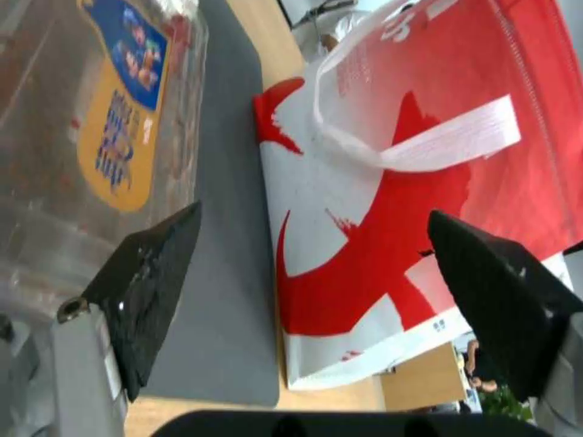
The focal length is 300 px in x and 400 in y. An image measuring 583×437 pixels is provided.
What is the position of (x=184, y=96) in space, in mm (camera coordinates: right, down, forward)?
(-91, -80, 253)

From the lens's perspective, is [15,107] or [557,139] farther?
[557,139]

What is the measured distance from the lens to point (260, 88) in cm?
44.8

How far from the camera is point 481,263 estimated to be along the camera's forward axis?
0.09m

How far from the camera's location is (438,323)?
24.5cm

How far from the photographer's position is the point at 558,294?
0.08 metres

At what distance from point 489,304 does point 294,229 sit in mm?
220

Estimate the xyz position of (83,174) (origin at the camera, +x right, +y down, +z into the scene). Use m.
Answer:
(-0.116, -0.019, 0.163)

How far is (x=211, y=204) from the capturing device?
0.27 m

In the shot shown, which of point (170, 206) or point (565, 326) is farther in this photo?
point (170, 206)

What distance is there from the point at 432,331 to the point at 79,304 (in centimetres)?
25.5

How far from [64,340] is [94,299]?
11mm

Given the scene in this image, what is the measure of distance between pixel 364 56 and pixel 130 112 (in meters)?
0.20

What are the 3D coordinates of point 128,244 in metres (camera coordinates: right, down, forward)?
(-0.051, 0.006, 0.092)

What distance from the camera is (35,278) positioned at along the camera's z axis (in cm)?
13.2

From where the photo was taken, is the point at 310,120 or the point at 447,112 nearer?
the point at 447,112

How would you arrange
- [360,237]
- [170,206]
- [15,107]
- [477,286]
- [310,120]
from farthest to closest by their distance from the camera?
[310,120], [360,237], [170,206], [15,107], [477,286]

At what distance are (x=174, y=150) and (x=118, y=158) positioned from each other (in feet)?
0.16

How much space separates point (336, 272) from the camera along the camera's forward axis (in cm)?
26.7

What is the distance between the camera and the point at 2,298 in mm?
121

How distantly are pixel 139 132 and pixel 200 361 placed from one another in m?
0.13

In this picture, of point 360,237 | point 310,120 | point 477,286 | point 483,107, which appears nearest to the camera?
point 477,286

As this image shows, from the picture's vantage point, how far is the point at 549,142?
0.19 meters
